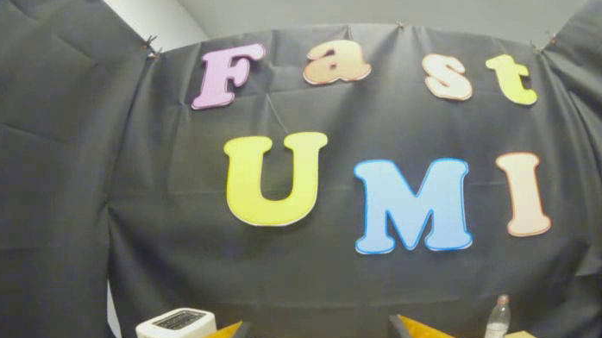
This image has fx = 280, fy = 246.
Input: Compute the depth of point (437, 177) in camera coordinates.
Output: Maybe 81.4 centimeters.
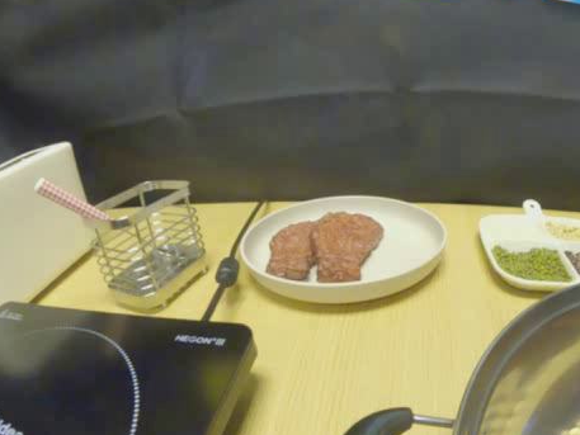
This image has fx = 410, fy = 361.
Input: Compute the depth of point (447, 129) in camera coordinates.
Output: Maybe 51.6 centimeters.
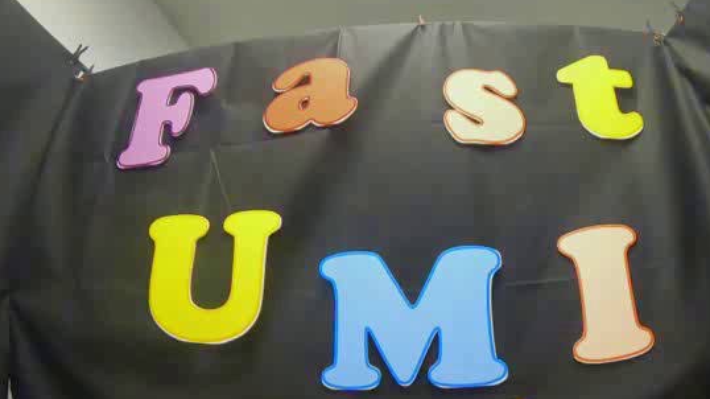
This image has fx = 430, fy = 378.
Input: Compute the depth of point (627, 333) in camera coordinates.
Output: Maybe 64.4 centimeters.
